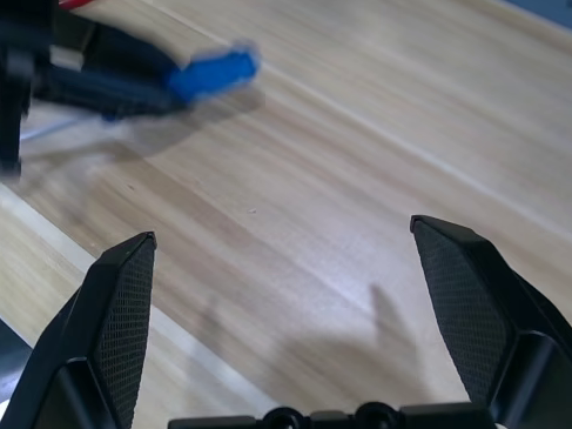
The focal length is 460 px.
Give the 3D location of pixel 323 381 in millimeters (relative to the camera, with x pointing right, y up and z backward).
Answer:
(18, -80, -222)

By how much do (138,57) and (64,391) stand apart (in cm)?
19.3

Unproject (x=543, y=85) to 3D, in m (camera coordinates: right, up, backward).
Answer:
(0.134, 0.067, -0.247)

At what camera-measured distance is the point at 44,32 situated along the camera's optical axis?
0.635 ft

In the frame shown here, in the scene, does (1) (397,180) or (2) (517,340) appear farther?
(1) (397,180)

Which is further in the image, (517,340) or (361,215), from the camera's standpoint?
(361,215)

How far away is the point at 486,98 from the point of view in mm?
247

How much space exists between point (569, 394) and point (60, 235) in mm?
237

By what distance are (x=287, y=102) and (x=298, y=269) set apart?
9.3 cm

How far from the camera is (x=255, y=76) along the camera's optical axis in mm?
262

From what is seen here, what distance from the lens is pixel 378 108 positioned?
25.2 cm

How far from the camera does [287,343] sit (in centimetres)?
22.7

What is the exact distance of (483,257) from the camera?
0.330ft

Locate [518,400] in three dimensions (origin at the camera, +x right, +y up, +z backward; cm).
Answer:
(4.3, -3.4, -8.7)

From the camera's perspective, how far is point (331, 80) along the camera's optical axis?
0.258 meters

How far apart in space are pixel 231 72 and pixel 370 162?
0.089m

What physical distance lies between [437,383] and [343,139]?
0.130 metres

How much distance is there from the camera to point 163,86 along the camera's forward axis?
0.789 feet

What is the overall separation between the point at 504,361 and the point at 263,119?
0.642 ft

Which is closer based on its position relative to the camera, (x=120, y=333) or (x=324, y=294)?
(x=120, y=333)

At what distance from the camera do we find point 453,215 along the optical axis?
0.777ft
